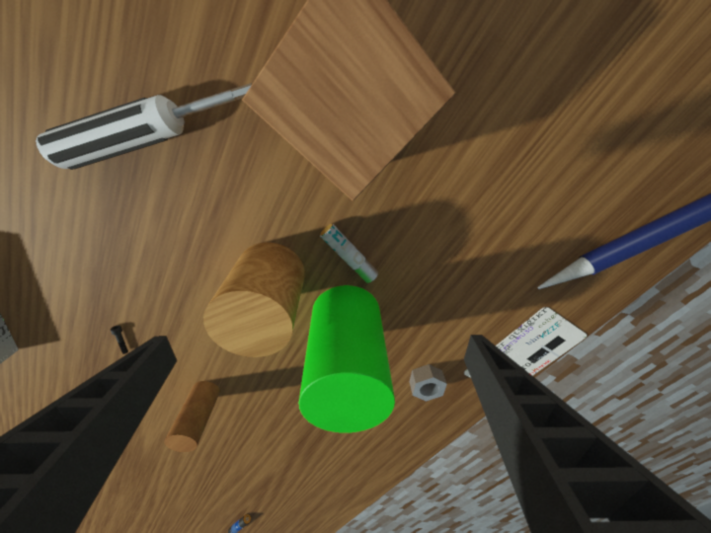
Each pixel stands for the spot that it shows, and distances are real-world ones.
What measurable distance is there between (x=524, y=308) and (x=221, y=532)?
48.9 cm

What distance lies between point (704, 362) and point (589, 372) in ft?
2.206

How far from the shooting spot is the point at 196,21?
0.125m

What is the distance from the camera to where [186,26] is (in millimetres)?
125

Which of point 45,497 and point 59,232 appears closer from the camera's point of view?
point 45,497

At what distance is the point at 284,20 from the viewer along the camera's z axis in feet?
0.412

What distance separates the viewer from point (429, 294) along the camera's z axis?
203 mm

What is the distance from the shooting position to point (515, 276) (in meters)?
0.198

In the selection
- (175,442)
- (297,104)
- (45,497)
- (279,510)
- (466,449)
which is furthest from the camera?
(466,449)

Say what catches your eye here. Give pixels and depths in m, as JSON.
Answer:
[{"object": "cylinder", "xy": [257, 302], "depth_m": 0.136}, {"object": "screwdriver", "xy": [122, 128], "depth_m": 0.129}, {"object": "bolt", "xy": [119, 338], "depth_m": 0.207}, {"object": "nut", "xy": [426, 377], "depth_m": 0.230}, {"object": "battery", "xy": [349, 253], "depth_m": 0.173}, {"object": "cube", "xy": [349, 89], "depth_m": 0.096}]

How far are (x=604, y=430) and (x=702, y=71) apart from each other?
8.992 ft

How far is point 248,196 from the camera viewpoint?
0.538 feet

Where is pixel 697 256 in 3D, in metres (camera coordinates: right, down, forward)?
(1.557, -0.047, 1.306)

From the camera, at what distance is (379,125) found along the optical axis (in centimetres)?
10.1

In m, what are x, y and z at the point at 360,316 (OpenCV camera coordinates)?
(0.003, 0.030, 0.171)

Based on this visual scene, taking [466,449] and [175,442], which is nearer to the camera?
[175,442]

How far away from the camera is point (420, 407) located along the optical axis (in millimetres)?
268

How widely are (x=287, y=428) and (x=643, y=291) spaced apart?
31.5cm
